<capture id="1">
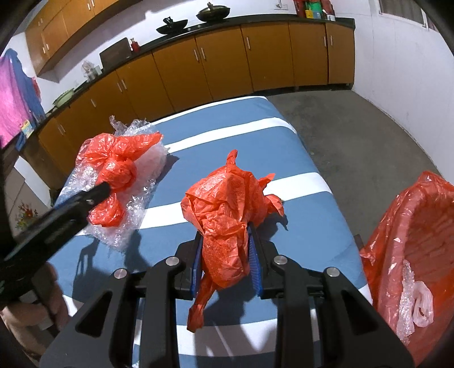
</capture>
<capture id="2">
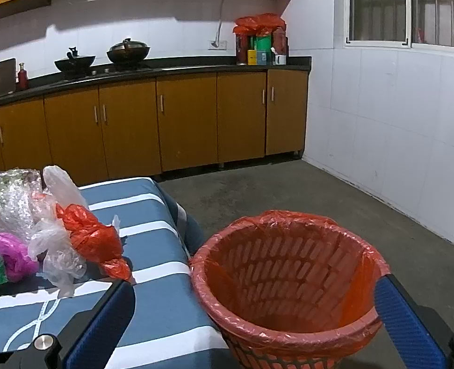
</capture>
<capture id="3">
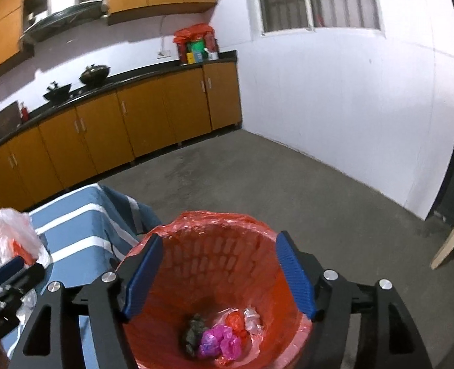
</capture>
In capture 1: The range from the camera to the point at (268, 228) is 149 millimeters.
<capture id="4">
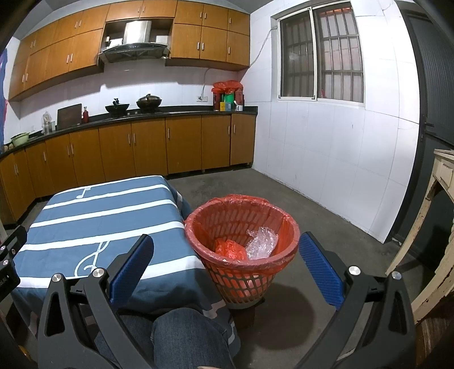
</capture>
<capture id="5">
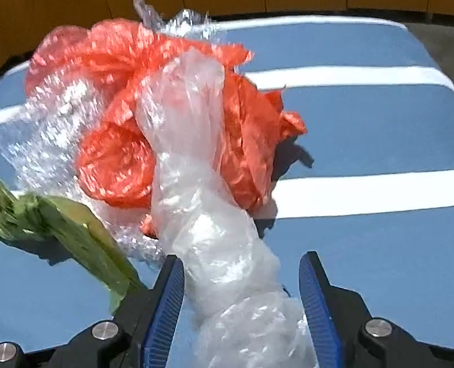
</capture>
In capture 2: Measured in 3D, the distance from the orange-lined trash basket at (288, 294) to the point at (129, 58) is 1851 millimeters.
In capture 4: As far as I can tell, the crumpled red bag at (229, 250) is 454 millimeters from the camera.
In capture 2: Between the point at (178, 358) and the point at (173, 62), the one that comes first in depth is the point at (178, 358).
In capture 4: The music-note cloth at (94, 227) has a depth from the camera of 361 millimeters.
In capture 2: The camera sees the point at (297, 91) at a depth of 2113 millimeters.
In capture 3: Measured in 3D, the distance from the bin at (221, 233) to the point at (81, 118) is 1607 millimeters.
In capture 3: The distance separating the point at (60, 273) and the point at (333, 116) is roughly 1500 millimeters.
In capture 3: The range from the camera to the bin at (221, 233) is 339 millimeters.
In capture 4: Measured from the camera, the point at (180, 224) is 420 millimeters away.
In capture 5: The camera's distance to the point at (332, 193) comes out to 197 millimeters.
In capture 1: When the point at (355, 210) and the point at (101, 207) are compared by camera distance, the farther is the point at (355, 210).
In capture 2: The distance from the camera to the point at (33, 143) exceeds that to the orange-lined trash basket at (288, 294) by 1031 millimeters.
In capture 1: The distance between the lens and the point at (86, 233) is 191 millimeters.
